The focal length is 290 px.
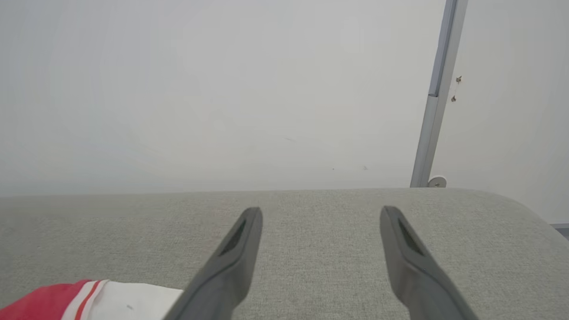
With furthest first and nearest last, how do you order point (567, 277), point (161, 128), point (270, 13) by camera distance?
point (161, 128)
point (270, 13)
point (567, 277)

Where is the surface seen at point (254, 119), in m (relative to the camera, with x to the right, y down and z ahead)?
(-0.053, -0.072, 0.533)

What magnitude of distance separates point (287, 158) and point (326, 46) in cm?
21.5

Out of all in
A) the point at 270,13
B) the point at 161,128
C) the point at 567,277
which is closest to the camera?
the point at 567,277

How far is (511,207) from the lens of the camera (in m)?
0.387

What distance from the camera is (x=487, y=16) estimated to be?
0.487 meters

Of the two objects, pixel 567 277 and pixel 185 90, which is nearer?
pixel 567 277

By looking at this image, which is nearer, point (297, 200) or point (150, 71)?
point (297, 200)

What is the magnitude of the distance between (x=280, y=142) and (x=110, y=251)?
12.54 inches

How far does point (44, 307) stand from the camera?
241mm

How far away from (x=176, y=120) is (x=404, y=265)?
51.6cm

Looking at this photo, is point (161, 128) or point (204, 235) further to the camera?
point (161, 128)

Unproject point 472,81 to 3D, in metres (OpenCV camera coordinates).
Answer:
(0.370, -0.156, 0.544)

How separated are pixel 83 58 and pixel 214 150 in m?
0.245

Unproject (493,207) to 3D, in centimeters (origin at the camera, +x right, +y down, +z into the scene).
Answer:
(29.4, 6.7, 38.4)

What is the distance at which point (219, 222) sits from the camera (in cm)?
36.4

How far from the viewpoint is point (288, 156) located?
0.570 m

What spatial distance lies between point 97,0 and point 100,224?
31.9cm

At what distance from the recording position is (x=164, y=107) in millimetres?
522

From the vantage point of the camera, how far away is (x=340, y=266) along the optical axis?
286 mm

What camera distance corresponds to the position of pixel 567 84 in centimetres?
53.9

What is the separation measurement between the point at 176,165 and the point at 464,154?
2.003 ft

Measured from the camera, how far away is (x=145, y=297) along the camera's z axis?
0.867ft
